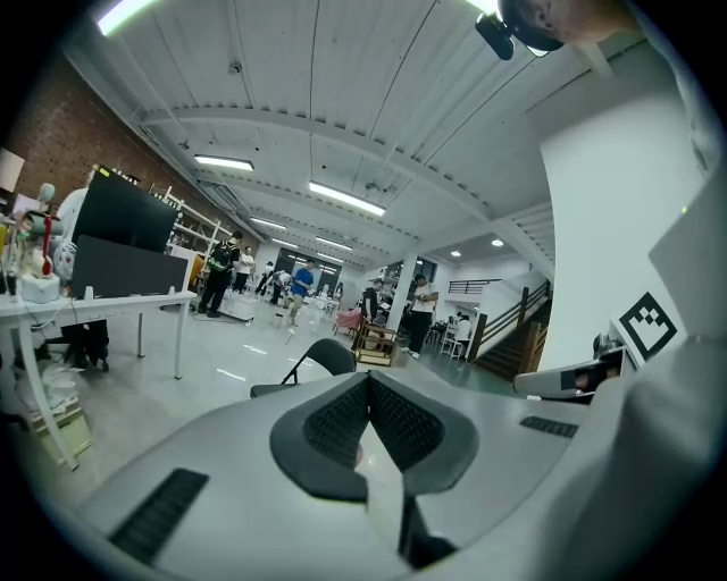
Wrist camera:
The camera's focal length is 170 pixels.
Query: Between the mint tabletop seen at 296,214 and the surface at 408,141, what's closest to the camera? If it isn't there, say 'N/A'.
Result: N/A
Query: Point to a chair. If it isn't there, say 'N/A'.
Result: 334,355
